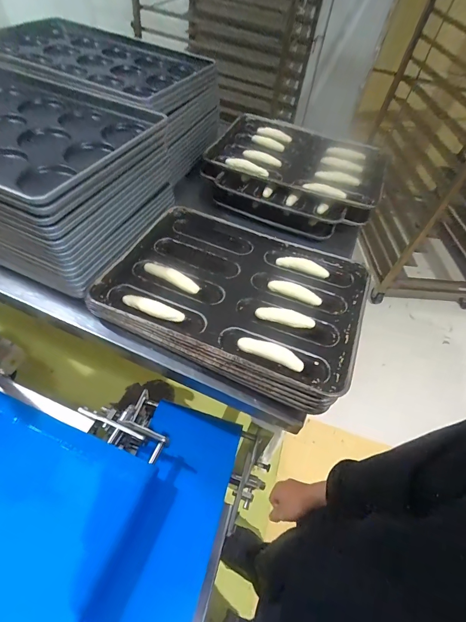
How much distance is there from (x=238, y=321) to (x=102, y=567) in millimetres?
501

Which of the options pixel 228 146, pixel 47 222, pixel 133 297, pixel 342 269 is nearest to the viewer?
pixel 47 222

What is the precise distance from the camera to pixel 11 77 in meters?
0.90

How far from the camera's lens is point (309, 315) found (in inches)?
27.39

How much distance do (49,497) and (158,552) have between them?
22.7cm

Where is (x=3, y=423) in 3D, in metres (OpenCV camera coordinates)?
(-0.432, 0.212, 0.626)

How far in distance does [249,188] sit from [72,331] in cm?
67.2

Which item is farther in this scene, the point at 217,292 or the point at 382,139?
the point at 382,139

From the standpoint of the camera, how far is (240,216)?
1021mm

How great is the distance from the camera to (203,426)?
2.457ft

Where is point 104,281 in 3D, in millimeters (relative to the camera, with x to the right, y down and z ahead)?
(-278, -63, 720)

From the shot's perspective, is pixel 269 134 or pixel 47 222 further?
pixel 269 134

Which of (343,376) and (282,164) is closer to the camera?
(343,376)

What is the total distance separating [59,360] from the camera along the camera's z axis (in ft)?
5.36

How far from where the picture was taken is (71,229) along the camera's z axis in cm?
66.1

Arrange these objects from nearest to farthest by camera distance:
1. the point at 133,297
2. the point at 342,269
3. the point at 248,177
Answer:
the point at 133,297
the point at 342,269
the point at 248,177

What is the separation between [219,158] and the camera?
105.8cm

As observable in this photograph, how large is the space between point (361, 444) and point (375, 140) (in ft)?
6.98

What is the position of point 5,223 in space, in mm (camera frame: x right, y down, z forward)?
(-436, -167, 636)

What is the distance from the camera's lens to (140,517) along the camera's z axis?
633mm

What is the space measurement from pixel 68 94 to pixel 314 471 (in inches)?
63.79

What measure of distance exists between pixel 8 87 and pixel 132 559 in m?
1.16

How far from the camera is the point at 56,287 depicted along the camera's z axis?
0.72m
